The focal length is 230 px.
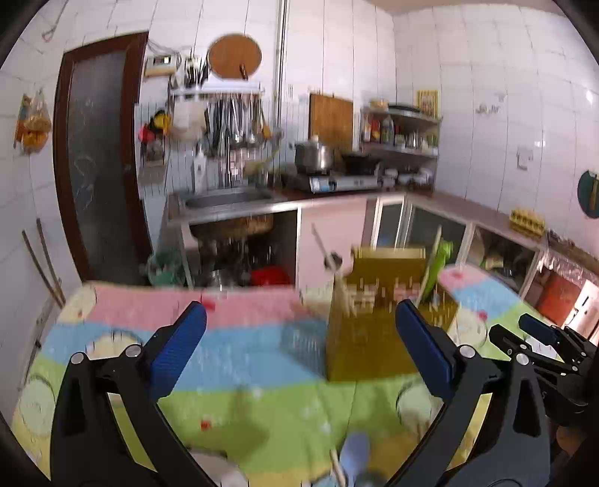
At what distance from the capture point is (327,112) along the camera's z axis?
1.612 m

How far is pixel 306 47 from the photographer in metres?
1.321

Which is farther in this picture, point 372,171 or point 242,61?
point 372,171

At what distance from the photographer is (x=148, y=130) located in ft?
3.119

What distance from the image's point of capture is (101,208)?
1.061 m

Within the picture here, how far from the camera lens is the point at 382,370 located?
0.253 metres

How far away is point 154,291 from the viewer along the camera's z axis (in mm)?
406

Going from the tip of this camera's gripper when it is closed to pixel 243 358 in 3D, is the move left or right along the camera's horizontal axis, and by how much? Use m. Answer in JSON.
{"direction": "left", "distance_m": 0.080}

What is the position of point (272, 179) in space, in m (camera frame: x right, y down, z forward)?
(-0.174, -0.389, 1.480)

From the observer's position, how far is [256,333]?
1.112ft

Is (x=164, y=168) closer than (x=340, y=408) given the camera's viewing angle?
No

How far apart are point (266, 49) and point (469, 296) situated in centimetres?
175.6

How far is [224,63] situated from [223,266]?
1.325 metres

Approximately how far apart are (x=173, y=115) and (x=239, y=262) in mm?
983

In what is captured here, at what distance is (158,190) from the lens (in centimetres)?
123.6

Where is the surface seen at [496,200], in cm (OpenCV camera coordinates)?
(159.5, -30.6, 134.1)

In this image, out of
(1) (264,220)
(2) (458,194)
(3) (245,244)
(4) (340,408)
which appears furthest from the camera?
(2) (458,194)

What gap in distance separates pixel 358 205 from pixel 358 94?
3.677ft

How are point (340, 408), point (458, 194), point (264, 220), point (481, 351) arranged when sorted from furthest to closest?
point (458, 194) → point (264, 220) → point (481, 351) → point (340, 408)

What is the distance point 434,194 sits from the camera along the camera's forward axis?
5.158ft

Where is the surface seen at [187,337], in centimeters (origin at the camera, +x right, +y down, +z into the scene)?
(-4.8, 4.3, 8.5)

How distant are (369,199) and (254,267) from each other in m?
0.874

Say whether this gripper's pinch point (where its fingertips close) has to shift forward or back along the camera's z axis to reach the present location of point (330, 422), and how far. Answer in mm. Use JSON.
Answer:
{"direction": "forward", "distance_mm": 79}

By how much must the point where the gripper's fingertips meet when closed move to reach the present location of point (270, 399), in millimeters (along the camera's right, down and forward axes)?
(-36, 167, 107)

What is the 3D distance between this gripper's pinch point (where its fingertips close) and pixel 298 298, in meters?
0.300

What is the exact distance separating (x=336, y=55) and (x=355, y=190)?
48.11 inches
